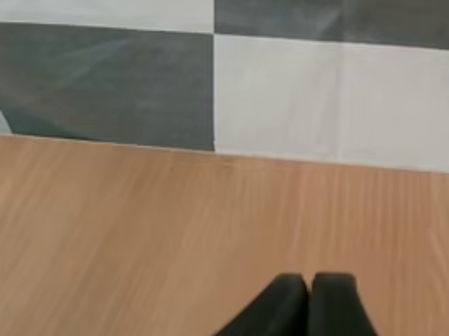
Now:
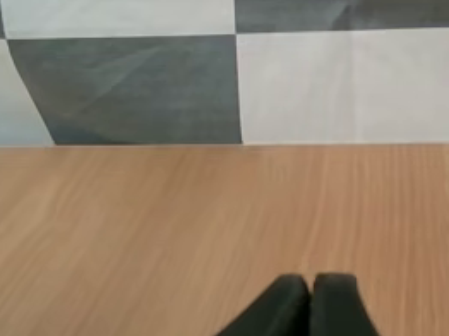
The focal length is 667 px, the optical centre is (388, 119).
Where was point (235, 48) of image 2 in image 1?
[212, 50]
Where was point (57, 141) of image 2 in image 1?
[13, 129]
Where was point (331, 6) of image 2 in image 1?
[322, 14]
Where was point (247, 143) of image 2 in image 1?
[220, 151]
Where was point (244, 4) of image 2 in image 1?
[224, 2]
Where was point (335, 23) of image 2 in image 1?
[325, 32]
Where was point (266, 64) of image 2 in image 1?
[246, 69]
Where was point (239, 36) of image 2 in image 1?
[217, 37]
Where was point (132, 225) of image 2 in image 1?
[89, 254]
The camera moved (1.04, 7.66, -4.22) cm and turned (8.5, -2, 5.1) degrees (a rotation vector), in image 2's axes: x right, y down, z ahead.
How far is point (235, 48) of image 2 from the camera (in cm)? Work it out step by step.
In image 1: (212, 50)
Lens distortion: small
Corrected for the turn = (212, 50) rotated by (-8.5, 2, -5.1) degrees = (236, 164)
Disparity in y = 164 − 48 = 116 px
Pixels from centre = 164 − 119 = 45 px
Depth = (focal length × move down − pixels from centre × move ahead) / disparity = (667 × 7.66 − 45 × (-4.22)) / 116 = (5109.22 − (-189.9)) / 116 = 5299.12 / 116 = 45.7 cm
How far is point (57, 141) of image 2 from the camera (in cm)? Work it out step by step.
In image 1: (13, 129)
Lens distortion: small
Corrected for the turn = (13, 129) rotated by (-8.5, 2, -5.1) degrees = (44, 260)
Disparity in y = 260 − 141 = 119 px
Pixels from centre = 260 − 119 = 141 px
Depth = (focal length × move down − pixels from centre × move ahead) / disparity = (667 × 7.66 − 141 × (-4.22)) / 119 = (5109.22 − (-595.02)) / 119 = 5704.24 / 119 = 47.9 cm
